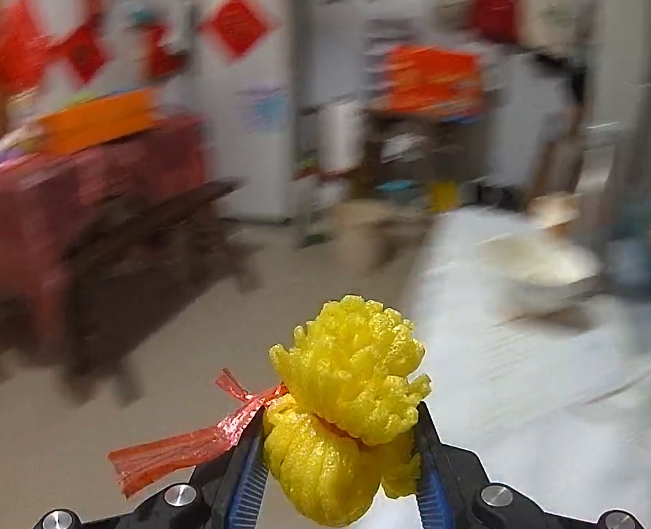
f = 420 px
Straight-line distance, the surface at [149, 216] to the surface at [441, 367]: 1.3m.
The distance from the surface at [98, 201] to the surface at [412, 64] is 1.5m.
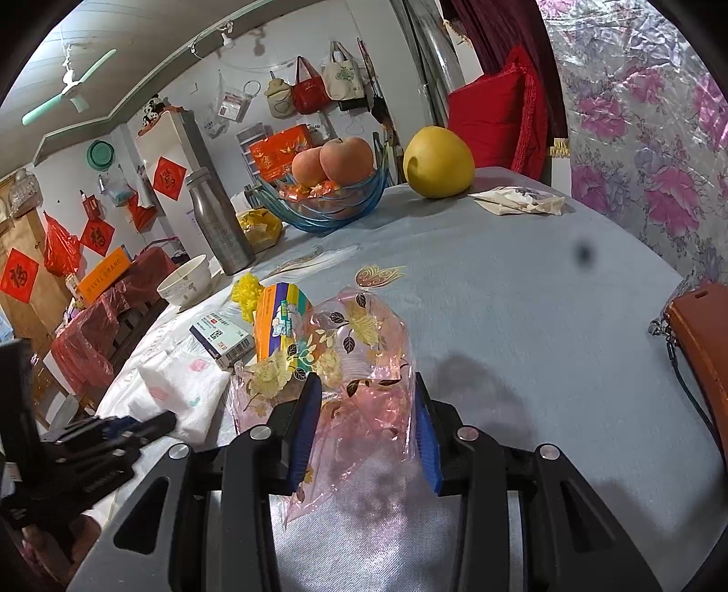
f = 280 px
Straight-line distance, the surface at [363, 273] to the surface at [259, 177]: 2.0m.
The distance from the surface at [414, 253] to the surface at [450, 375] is 0.2m.
